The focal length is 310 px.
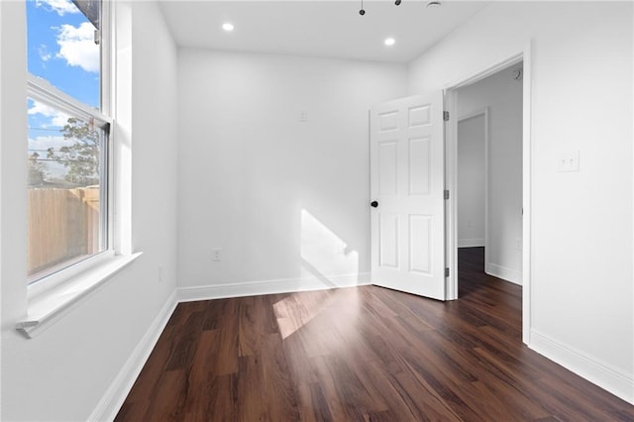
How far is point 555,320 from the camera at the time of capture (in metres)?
2.06

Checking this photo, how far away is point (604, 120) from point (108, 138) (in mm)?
2772

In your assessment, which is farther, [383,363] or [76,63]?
[383,363]

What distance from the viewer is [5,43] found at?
0.86 meters

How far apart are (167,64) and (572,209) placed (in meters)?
3.25

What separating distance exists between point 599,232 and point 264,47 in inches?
124

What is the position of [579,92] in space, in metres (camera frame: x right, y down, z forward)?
(1.57, -0.71, 1.89)

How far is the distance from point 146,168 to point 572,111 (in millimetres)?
2726

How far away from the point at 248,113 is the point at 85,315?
99.8 inches

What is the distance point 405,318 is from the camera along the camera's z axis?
2.71m

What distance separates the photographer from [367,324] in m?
2.59

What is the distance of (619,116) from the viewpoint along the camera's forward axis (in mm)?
1682

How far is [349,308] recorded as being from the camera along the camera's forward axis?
9.70 ft

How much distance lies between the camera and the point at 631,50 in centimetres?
163

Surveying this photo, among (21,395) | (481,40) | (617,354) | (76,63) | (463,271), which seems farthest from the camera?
(463,271)

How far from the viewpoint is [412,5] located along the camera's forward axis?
8.52 feet

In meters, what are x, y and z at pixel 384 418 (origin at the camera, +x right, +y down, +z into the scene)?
(0.33, 1.00, 1.51)

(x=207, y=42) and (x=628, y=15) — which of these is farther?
(x=207, y=42)

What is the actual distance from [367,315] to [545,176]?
5.65 ft

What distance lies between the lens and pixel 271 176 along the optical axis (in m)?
3.42

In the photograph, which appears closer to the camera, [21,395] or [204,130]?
[21,395]

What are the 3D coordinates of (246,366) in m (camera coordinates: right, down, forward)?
(-0.45, 0.98, 1.98)

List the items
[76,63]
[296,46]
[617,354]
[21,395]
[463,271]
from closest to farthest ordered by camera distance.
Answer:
[21,395]
[76,63]
[617,354]
[296,46]
[463,271]
